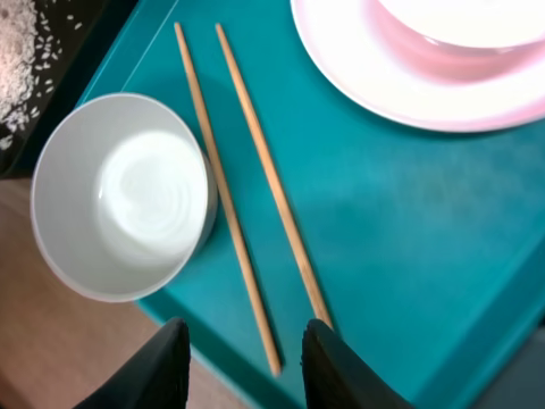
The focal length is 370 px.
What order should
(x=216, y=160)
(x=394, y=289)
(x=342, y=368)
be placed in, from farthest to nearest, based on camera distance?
(x=216, y=160), (x=394, y=289), (x=342, y=368)

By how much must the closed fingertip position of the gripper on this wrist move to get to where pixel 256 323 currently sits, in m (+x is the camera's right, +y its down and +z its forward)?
(-0.003, 0.041, 0.138)

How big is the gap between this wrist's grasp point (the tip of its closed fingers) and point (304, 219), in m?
0.140

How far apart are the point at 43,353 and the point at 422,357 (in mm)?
267

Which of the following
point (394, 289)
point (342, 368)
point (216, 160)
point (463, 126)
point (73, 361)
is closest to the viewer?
point (342, 368)

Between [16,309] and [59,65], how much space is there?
0.646 ft

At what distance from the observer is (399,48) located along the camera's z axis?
0.212 meters

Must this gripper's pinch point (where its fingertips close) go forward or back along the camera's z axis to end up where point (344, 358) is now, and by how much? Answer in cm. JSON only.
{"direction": "back", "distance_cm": 2.3}

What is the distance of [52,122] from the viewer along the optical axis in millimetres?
242

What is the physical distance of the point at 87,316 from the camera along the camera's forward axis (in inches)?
10.32

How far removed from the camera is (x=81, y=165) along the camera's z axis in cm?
23.5

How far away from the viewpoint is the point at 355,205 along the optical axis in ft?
0.735

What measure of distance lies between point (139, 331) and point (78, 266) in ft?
0.212

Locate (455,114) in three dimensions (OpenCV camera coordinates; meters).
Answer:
(0.096, -0.047, 0.200)

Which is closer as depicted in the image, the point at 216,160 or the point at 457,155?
the point at 457,155

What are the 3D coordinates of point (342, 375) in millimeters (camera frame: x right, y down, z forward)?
(12, 30, 65)

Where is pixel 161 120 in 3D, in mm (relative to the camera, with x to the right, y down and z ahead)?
(-69, -52, 224)

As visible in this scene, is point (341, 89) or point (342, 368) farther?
point (341, 89)

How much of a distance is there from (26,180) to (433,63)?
302 millimetres

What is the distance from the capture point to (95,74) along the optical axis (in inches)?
9.83

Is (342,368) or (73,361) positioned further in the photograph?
(73,361)

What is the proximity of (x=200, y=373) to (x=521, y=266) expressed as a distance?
0.200 metres

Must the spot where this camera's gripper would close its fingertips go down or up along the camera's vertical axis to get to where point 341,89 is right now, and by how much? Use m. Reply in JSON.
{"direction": "up", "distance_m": 0.098}

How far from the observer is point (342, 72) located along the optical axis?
8.29 inches

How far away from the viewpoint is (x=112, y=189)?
25.3cm

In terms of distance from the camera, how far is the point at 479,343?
0.661ft

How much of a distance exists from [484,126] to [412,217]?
0.193 ft
